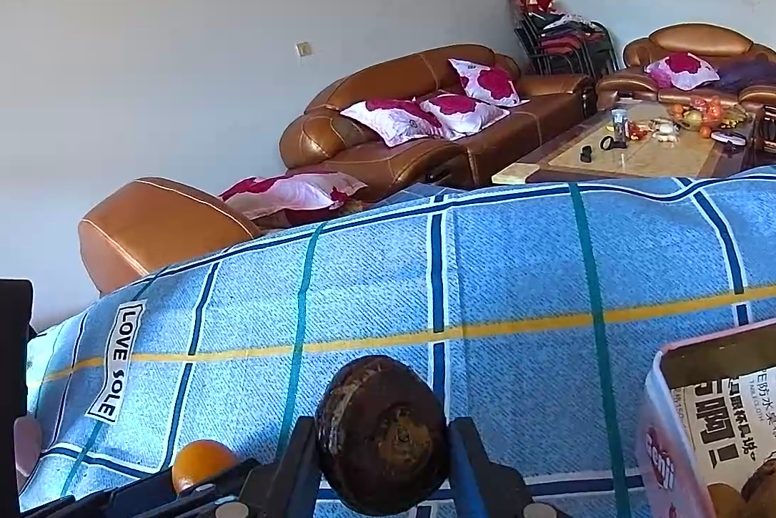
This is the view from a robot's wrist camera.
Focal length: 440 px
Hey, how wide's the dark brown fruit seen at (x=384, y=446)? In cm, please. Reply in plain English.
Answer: Width-wise, the dark brown fruit seen at (x=384, y=446) comes in at 3.3cm.
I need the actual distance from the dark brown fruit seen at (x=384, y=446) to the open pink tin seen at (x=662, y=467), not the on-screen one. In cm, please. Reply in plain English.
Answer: A straight line from the dark brown fruit seen at (x=384, y=446) to the open pink tin seen at (x=662, y=467) would be 9.3cm long.
